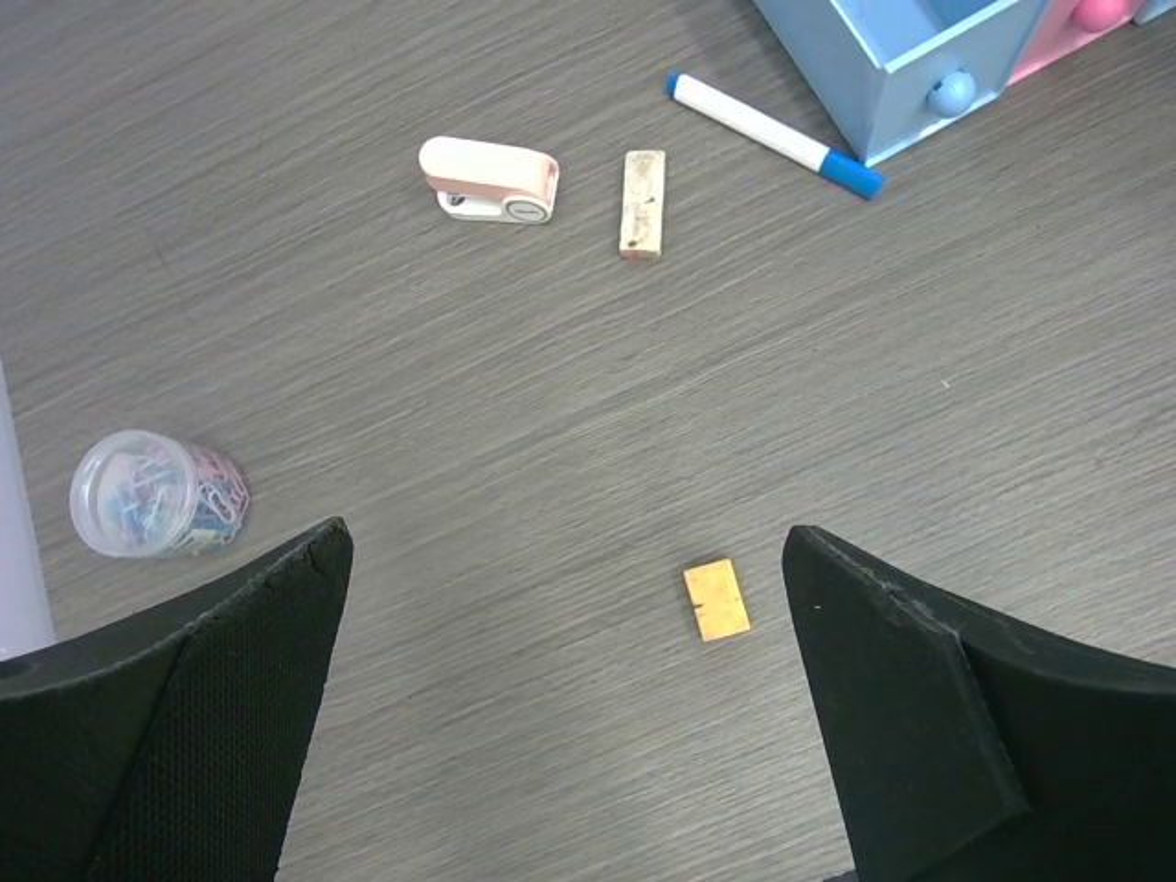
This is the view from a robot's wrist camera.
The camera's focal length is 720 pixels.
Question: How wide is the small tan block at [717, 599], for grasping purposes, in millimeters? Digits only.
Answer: 22

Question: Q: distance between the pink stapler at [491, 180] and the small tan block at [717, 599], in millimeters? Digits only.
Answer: 223

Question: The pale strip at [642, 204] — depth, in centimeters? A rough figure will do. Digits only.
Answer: 36

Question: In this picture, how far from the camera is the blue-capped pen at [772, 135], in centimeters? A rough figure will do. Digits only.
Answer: 36

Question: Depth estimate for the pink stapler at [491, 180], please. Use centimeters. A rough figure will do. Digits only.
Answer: 35

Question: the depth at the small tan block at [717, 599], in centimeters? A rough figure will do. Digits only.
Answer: 32

